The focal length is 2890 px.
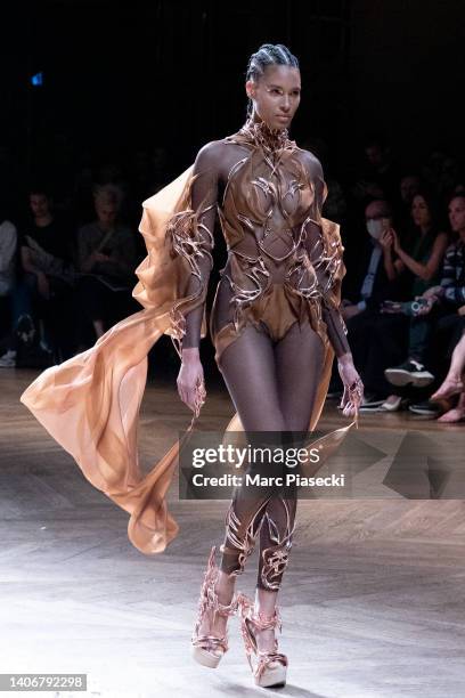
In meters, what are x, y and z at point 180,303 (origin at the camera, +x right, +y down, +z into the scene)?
(-0.12, -0.10, 6.61)

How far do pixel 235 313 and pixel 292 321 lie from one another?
0.14 metres

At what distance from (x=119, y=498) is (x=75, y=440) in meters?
0.19

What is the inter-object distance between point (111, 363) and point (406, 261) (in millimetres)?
8267

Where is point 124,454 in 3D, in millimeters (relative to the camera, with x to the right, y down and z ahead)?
(-262, 256, 7020)

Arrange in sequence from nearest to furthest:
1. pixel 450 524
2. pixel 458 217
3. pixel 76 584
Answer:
pixel 76 584 → pixel 450 524 → pixel 458 217

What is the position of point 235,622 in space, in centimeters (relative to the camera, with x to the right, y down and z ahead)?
(1, 71, 754)

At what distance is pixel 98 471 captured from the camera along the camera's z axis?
701 centimetres

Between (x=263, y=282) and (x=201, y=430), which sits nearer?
(x=263, y=282)

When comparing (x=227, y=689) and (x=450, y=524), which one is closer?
(x=227, y=689)

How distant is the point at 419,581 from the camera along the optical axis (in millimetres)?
8250

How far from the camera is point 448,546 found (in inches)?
358

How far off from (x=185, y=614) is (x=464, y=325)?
6.85m

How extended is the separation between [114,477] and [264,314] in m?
0.74

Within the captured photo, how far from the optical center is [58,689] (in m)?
6.18

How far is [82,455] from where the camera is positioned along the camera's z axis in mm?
7035

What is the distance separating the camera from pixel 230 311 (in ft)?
21.5

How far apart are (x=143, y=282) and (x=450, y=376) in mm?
7217

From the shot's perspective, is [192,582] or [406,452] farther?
[406,452]

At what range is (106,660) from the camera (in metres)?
6.70

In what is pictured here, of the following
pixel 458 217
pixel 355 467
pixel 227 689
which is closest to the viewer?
pixel 227 689

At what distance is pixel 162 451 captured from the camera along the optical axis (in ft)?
40.5

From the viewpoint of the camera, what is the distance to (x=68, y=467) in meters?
11.8
